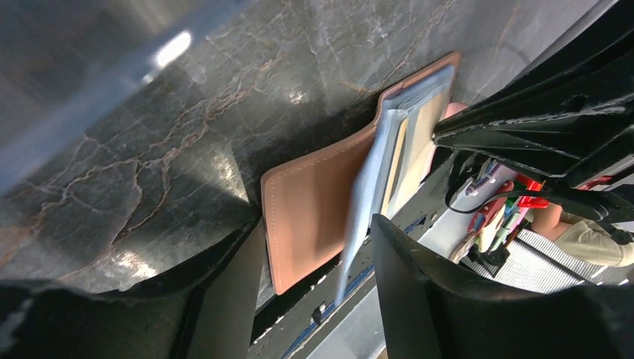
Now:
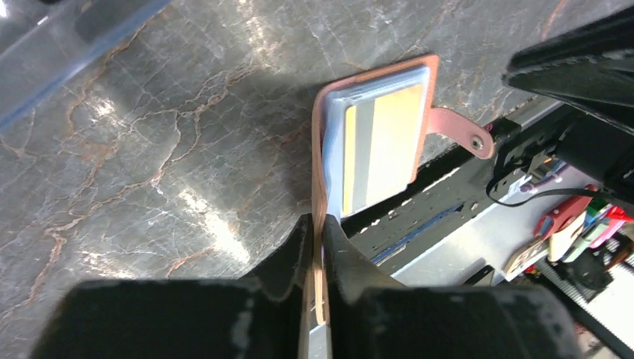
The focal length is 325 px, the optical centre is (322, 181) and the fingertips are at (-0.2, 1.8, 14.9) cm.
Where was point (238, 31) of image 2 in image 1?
[225, 45]
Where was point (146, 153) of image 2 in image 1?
[89, 226]
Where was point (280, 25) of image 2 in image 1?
[276, 38]
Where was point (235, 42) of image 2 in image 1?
[221, 60]
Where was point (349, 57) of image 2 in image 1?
[344, 77]
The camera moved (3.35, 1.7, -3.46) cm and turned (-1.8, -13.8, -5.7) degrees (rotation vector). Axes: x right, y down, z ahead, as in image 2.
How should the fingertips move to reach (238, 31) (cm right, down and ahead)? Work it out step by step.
Match in image 1: (225, 45)
Lens distortion: small
Without the rotation = (225, 45) rotated by (1.8, 13.8, 5.7) degrees = (319, 33)
Shift in x = 319 - 238 = 81 px
Pixels from centre = 319 - 322 = -3 px
Depth = (focal length × move right - pixels from centre × move ahead) / shift = (325 × 3.35 - (-3) × (-3.46)) / 81 = (1088.75 - 10.38) / 81 = 1078.37 / 81 = 13.3 cm
Right of the camera = (x - centre x) × depth / focal length = (238 - 322) × 13.3 / 325 = -3.4 cm
Down from the camera = (y - centre y) × depth / focal length = (31 - 181) × 13.3 / 325 = -6.1 cm
Offset = (right, down, depth) - fingertips = (-3.4, -6.1, 13.3) - (-0.2, 1.8, 14.9) = (-3.2, -7.9, -1.6) cm
Between the fingers? no
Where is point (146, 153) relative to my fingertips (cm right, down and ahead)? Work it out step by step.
Match in image 1: (89, 226)
Lens distortion: small
Without the rotation = (89, 226) rotated by (1.8, 13.8, 5.7) degrees = (190, 194)
Shift in x = 190 - 146 = 44 px
Pixels from centre = 190 - 322 = -132 px
Depth = (focal length × move right - pixels from centre × move ahead) / shift = (325 × 3.35 - (-132) × (-3.46)) / 44 = (1088.75 - 456.72) / 44 = 632.03 / 44 = 14.4 cm
Right of the camera = (x - centre x) × depth / focal length = (146 - 322) × 14.4 / 325 = -7.8 cm
Down from the camera = (y - centre y) × depth / focal length = (153 - 181) × 14.4 / 325 = -1.2 cm
Offset = (right, down, depth) - fingertips = (-7.8, -1.2, 14.4) - (-0.2, 1.8, 14.9) = (-7.6, -3.0, -0.5) cm
Between the fingers? no
